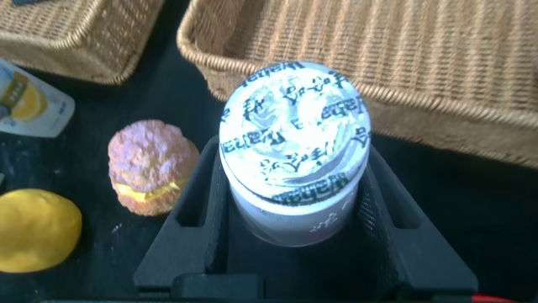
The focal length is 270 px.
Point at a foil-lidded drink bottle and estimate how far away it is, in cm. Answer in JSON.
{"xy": [294, 134], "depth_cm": 8.2}
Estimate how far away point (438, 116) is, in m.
0.174
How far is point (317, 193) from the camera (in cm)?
7.6
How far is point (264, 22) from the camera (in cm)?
27.6
